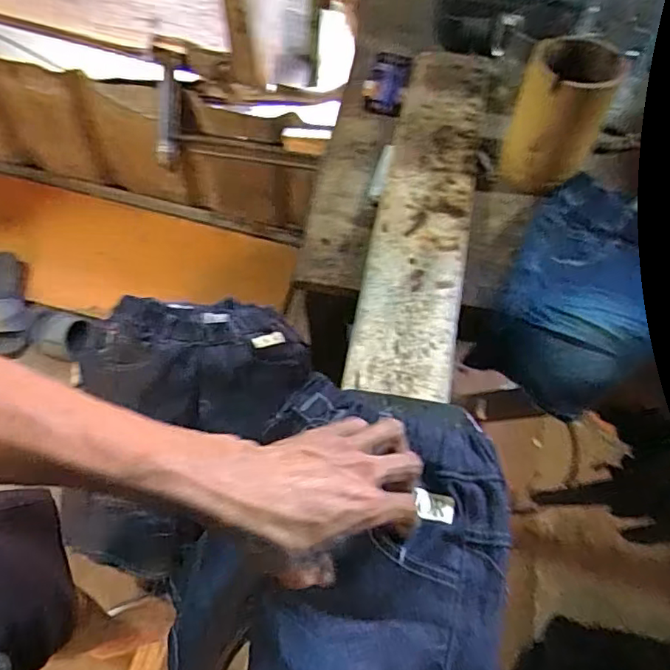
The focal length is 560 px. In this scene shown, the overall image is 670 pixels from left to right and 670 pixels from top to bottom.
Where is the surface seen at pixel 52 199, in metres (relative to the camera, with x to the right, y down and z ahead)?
(-0.883, -0.422, 1.734)

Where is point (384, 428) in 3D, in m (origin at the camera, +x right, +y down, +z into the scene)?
(0.035, 0.067, 0.398)

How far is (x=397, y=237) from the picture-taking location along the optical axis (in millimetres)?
595

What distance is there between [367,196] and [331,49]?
0.816 metres

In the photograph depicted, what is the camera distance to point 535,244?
0.598 meters

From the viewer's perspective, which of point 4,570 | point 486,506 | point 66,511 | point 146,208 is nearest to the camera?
point 486,506

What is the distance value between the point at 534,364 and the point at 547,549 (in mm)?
905

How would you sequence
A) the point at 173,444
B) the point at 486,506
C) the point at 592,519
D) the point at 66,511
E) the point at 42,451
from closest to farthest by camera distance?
the point at 42,451 < the point at 173,444 < the point at 486,506 < the point at 66,511 < the point at 592,519

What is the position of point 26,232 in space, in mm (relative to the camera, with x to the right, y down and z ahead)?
(-910, -304, 1642)

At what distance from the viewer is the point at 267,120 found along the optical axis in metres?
1.399

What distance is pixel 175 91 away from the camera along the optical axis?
1436mm

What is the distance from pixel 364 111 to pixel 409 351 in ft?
1.211

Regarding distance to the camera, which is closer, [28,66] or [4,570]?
[4,570]

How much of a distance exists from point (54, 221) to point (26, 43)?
0.478m

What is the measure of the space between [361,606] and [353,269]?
331mm

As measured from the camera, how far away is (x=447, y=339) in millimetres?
533

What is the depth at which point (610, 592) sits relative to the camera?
1.286 metres

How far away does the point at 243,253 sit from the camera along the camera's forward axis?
164.5 cm

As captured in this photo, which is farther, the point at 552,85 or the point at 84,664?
the point at 84,664

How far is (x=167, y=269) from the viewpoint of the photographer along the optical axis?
5.321 feet

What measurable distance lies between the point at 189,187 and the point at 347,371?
1.368 meters

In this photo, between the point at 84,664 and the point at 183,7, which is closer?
the point at 84,664

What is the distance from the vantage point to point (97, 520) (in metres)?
1.026
